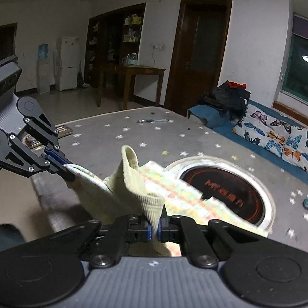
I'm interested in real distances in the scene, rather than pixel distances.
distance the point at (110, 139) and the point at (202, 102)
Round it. About 5ft apart.
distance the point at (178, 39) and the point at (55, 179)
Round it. About 9ft apart.
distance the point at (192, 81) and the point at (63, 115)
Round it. About 7ft apart.
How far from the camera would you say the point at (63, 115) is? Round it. The point at (63, 115) sits about 8ft away.
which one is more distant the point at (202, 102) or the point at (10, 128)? The point at (202, 102), it's more distant.
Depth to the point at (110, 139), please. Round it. Around 2ft.
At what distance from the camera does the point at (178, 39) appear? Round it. That's 8ft.
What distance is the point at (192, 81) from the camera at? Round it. Close to 8ft.
